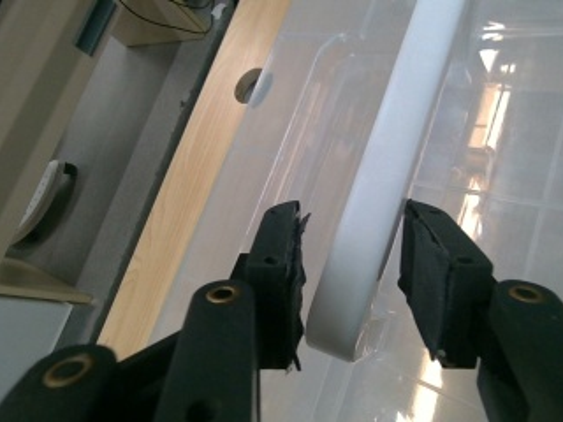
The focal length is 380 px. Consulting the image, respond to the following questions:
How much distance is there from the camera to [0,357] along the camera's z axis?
4.069ft

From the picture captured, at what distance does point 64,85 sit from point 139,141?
0.388 meters

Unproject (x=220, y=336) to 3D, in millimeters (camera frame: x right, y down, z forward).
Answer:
(-9, 20, 61)

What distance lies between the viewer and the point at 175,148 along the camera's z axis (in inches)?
59.25

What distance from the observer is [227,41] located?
0.524m

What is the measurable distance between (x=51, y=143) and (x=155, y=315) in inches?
43.17

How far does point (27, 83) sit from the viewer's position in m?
1.204

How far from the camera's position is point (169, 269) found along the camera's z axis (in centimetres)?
43.8

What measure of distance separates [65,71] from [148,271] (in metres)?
1.112

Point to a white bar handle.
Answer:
(375,185)

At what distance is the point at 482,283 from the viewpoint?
70mm

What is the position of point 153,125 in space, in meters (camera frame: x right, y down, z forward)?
(-0.522, -0.352, 1.622)

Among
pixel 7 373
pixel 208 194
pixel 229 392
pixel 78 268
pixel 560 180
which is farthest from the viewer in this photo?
pixel 78 268

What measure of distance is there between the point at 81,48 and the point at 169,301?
47.76 inches

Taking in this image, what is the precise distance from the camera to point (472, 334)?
0.237ft

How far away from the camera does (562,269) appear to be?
0.783ft

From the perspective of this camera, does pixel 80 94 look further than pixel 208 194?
Yes

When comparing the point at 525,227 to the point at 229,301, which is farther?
the point at 525,227
